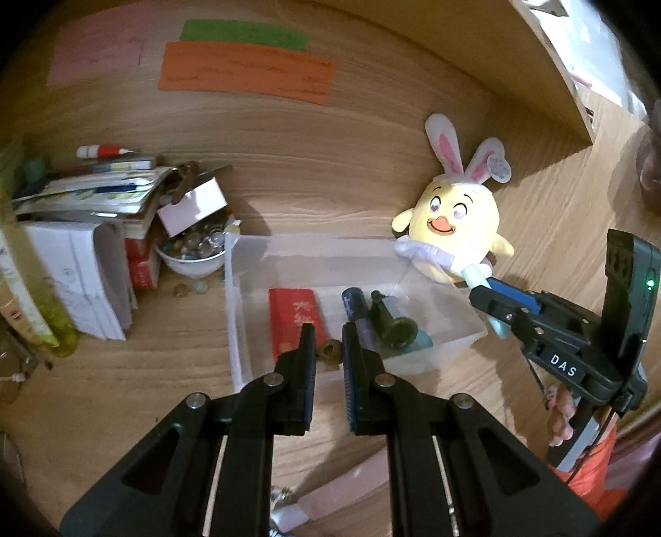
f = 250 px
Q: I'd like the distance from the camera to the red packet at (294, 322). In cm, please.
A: 26.0
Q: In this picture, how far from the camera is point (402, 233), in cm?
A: 46.9
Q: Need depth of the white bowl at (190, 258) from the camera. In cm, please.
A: 23.8
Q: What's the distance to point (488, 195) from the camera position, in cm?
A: 33.4
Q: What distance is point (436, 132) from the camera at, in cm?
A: 33.9
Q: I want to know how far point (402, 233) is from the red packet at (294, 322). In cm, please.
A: 29.9
